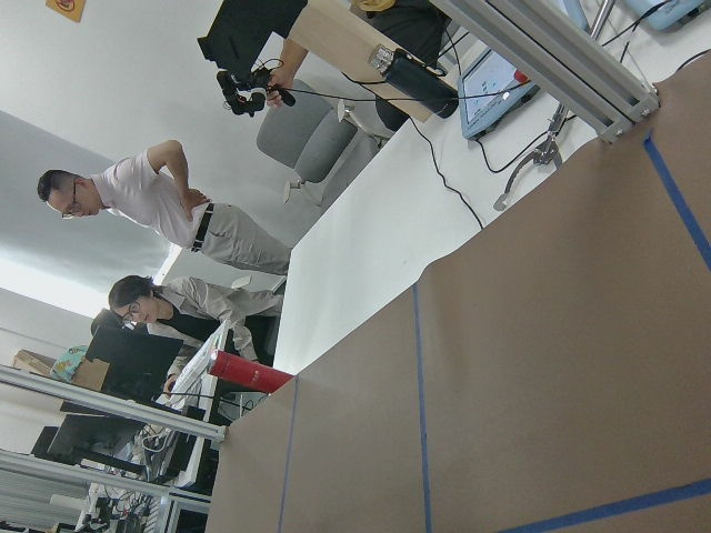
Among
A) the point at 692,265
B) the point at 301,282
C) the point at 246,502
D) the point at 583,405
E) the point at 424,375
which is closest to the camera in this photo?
the point at 692,265

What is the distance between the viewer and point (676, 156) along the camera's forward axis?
52.0 centimetres

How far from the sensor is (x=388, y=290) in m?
1.13

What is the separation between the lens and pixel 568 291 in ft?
1.88

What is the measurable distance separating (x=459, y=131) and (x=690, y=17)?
497mm

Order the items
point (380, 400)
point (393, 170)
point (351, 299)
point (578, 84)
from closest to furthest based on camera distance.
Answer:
point (578, 84) → point (380, 400) → point (351, 299) → point (393, 170)

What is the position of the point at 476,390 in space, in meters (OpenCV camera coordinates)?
(0.147, 0.155, 0.633)

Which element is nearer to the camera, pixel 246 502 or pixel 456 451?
pixel 456 451

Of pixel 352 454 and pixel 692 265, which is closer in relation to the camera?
pixel 692 265

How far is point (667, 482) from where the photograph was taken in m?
0.41

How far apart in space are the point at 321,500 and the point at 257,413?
41.8 cm

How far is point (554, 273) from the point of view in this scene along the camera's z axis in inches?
23.53

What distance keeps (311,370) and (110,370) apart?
1273 mm

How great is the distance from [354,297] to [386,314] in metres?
0.37

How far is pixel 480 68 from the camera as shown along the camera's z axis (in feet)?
3.63

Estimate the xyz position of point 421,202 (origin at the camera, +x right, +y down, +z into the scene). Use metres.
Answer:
(0.146, -0.140, 1.158)

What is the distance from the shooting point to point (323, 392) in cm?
97.2

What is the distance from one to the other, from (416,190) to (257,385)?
62.7 cm

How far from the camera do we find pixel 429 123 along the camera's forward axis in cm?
127.9

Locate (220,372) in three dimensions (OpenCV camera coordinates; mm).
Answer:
(-335, 265, 1263)

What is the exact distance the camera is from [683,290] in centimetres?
46.0

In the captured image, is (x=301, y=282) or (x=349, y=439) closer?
(x=349, y=439)

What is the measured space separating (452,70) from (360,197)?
0.43m
